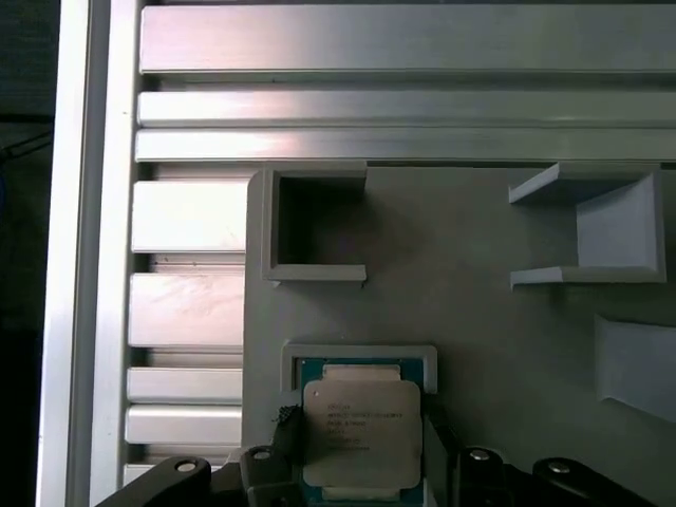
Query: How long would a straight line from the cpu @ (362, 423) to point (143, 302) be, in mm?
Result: About 104 mm.
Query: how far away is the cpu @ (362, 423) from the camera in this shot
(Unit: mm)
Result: About 150 mm from the camera.
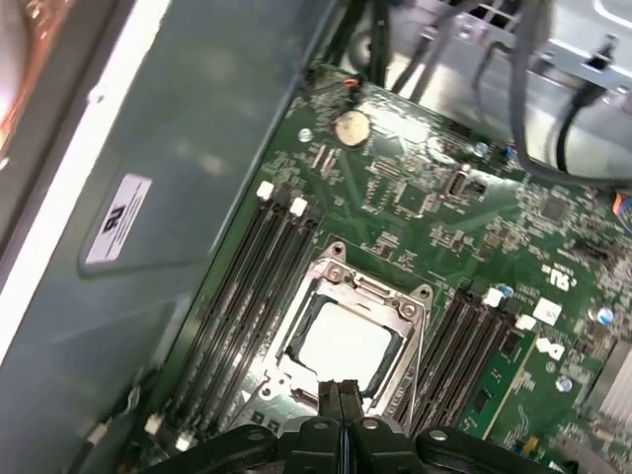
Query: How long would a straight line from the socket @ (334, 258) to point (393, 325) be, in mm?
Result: About 50 mm.
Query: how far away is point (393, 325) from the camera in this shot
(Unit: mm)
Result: About 219 mm from the camera.
